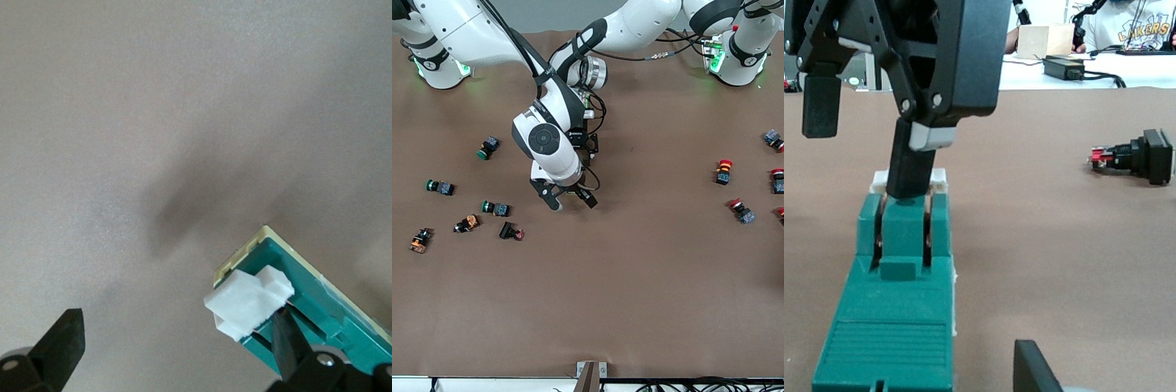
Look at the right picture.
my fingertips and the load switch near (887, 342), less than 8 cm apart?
yes
